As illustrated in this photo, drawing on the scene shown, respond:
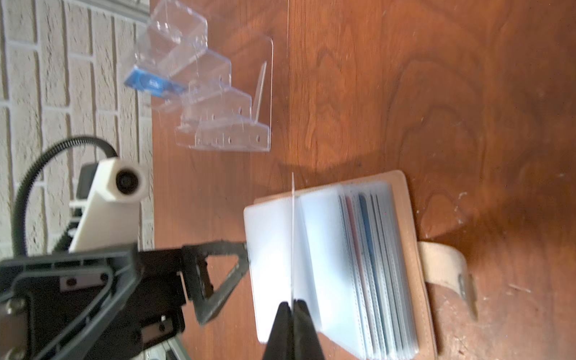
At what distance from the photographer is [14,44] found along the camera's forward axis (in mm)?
512

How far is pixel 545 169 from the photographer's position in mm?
101

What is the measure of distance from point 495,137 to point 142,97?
2.476ft

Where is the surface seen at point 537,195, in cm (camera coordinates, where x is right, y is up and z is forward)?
(10.9, -0.6, 10.3)

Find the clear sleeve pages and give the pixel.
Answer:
(319, 250)

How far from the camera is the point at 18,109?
0.524m

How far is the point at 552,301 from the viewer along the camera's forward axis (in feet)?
0.335

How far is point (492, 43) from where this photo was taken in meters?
0.112

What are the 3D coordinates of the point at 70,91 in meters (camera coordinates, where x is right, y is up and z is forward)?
(-0.505, 0.192, 0.574)

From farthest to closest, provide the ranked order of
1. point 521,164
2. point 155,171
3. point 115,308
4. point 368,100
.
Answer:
1. point 155,171
2. point 368,100
3. point 115,308
4. point 521,164

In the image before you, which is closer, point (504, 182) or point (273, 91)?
point (504, 182)

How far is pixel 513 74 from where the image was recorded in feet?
0.350

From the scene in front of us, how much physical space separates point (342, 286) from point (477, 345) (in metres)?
0.072

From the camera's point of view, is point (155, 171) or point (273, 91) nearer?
point (273, 91)

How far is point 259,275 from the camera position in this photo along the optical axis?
202mm

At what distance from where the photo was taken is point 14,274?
130 mm

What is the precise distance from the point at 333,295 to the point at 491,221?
0.094 m

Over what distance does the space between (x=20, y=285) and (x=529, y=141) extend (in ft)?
0.840
